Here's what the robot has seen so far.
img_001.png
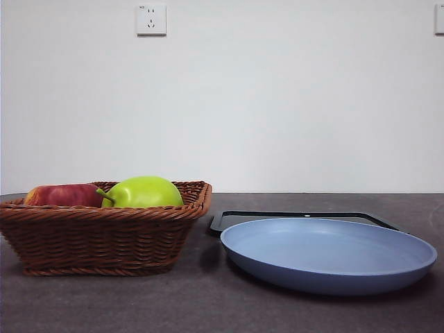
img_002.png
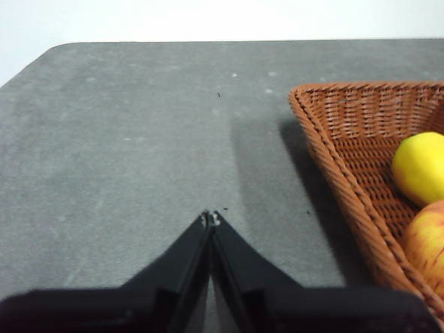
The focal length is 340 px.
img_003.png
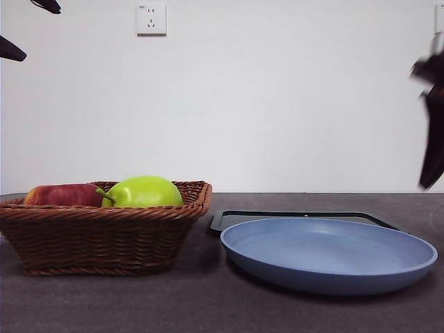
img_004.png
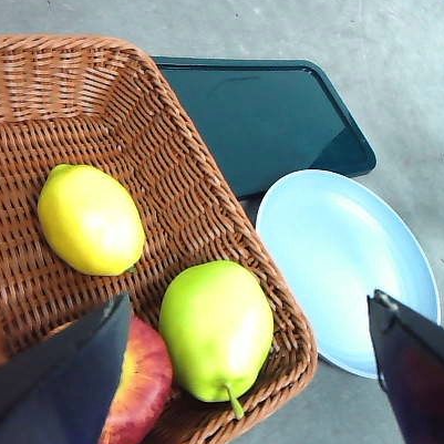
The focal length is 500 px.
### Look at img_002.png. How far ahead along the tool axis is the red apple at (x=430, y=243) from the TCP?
around 41mm

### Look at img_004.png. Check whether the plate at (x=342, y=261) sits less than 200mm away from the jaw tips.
no

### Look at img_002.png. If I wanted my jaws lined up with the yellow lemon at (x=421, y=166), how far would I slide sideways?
right: 165mm

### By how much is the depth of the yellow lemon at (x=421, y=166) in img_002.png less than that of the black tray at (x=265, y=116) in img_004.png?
260mm

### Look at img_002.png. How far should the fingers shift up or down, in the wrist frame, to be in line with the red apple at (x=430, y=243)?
down: 39mm

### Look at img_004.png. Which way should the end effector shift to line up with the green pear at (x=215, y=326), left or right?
left

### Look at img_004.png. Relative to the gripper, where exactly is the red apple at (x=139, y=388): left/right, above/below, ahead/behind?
left: 57mm, down: 106mm, forward: 95mm

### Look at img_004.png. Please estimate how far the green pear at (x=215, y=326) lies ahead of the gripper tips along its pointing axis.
around 126mm

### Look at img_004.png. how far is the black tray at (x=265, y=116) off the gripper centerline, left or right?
right: 15mm

